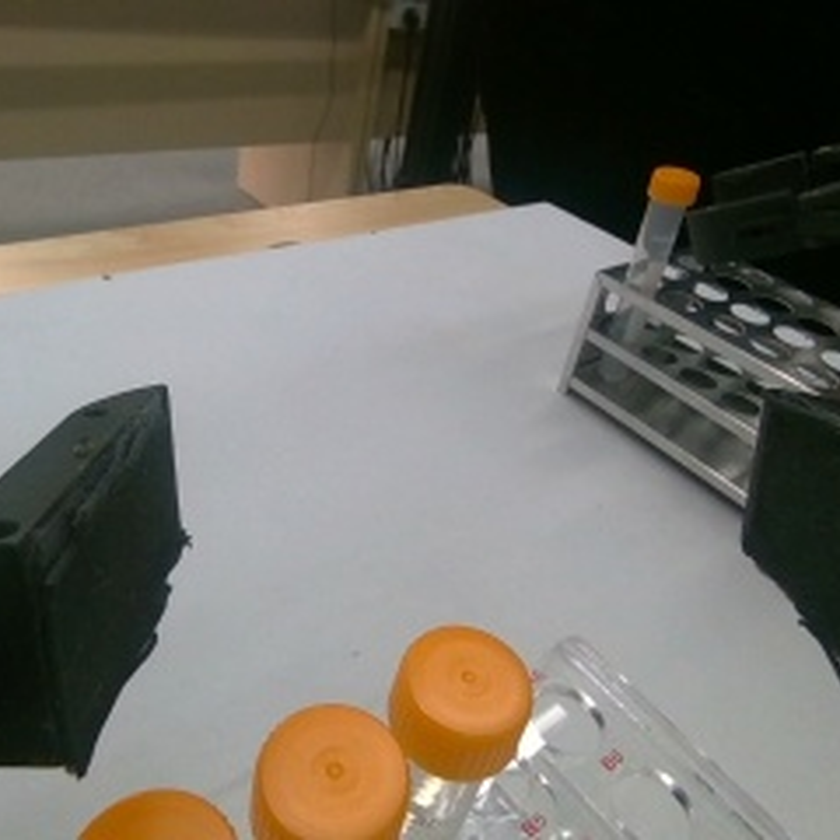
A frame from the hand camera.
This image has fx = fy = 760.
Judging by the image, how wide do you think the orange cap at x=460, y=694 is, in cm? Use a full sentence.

The true width of the orange cap at x=460, y=694 is 1.9 centimeters.

